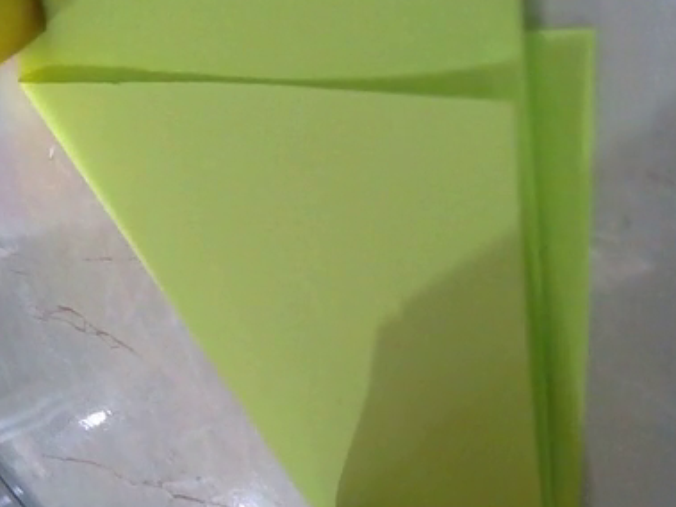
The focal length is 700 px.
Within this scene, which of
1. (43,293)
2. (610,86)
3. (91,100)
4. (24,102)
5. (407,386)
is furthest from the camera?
(43,293)

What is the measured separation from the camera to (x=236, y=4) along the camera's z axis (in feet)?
0.243

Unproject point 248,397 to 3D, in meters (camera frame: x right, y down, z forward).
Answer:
(-0.013, 0.020, 0.099)

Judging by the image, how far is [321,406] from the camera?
8.6 cm

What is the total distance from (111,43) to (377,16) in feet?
0.157

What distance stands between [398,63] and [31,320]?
0.433 ft

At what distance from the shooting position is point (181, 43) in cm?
8.3

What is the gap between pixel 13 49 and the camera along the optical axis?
10.3 centimetres

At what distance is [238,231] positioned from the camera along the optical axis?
8.7 cm

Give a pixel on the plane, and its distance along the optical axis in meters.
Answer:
(332, 220), 0.074 meters

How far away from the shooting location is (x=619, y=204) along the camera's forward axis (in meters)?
0.051

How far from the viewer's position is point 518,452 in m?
0.065

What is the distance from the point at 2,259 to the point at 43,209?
39mm

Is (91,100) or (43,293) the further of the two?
(43,293)

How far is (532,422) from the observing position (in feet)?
0.206

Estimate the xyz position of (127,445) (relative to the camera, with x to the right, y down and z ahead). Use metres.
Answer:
(-0.044, 0.040, 0.143)

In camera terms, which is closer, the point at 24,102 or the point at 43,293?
the point at 24,102
